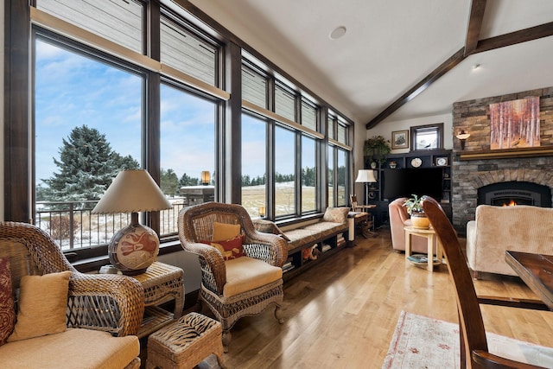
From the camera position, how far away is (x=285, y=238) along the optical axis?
2.80m

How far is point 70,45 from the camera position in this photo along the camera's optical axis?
182 cm

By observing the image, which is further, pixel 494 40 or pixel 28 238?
pixel 494 40

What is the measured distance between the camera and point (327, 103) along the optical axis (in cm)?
525

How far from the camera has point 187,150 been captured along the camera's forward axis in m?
2.69

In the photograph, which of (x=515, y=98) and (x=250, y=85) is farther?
(x=515, y=98)

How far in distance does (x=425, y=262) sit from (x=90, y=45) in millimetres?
4382

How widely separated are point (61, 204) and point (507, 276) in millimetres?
4732

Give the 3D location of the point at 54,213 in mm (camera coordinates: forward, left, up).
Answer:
(1804, 1538, -198)

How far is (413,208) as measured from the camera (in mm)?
4000

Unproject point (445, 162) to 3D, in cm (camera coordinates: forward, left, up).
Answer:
(653, -424, 54)

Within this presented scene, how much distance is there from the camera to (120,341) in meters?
1.13

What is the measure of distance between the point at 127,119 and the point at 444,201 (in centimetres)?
693

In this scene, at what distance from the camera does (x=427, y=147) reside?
6.83 m

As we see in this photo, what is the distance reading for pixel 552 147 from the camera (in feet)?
16.7

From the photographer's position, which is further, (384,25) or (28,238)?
(384,25)

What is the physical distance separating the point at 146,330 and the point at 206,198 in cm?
150

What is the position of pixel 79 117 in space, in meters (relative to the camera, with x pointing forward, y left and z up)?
(1.90, 1.45, 0.49)

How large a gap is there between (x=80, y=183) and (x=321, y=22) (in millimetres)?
3138

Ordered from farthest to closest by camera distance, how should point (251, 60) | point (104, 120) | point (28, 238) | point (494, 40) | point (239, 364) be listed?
1. point (494, 40)
2. point (251, 60)
3. point (104, 120)
4. point (239, 364)
5. point (28, 238)

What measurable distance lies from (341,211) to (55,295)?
4171 millimetres

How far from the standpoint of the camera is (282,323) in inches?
85.4

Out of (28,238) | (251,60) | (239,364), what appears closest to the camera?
(28,238)
